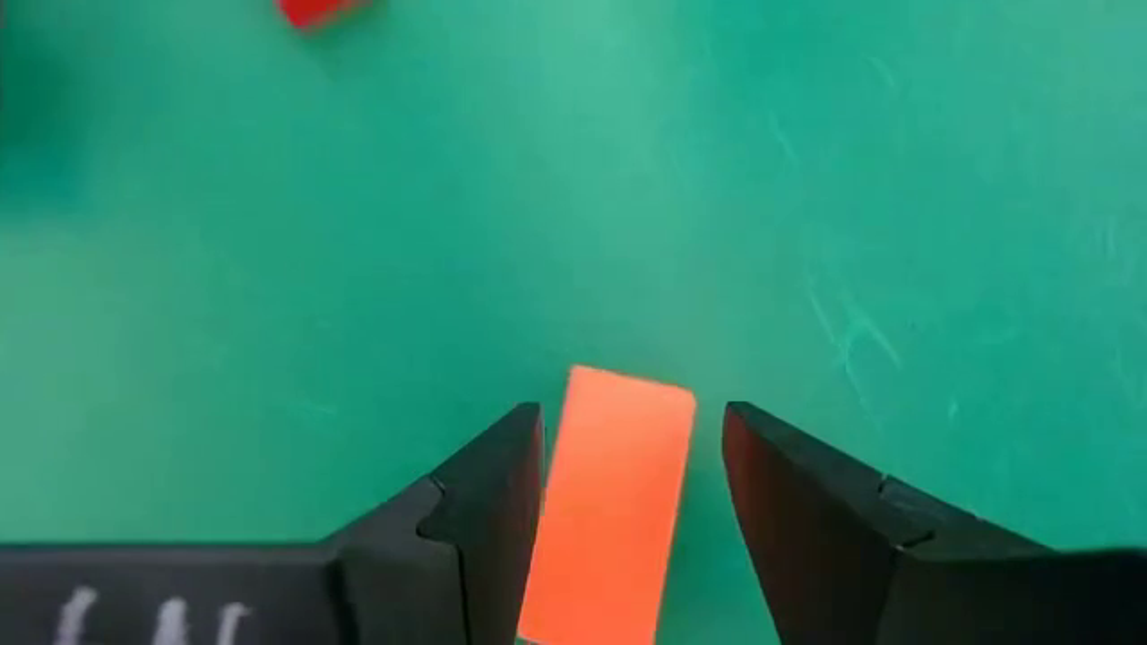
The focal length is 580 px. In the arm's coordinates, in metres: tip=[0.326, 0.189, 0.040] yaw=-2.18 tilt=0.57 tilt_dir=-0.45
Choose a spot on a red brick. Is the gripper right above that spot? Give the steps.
Red brick: at (610, 482)
Going straight down, the gripper lands at: (636, 427)
Offset right in the image: about -0.006 m
Offset up in the image: about -0.013 m
Image right, in the arm's axes = (cos(yaw), sin(yaw)) = (cos(-2.18), sin(-2.18)) = (-0.572, -0.820)
Image up, in the arm's axes = (-sin(yaw), cos(yaw)) = (0.820, -0.572)
Move = offset right * image right + offset up * image up = -0.006 * (-0.572, -0.820) + (-0.013) * (0.820, -0.572) = (-0.007, 0.012) m
Target = tip + move = (0.326, 0.189) + (-0.007, 0.012) = (0.319, 0.201) m
Distance to move = sqrt((-0.007)^2 + 0.012^2) = 0.014 m
Lined up (within 0.02 m)? 0.014 < 0.02, so yes
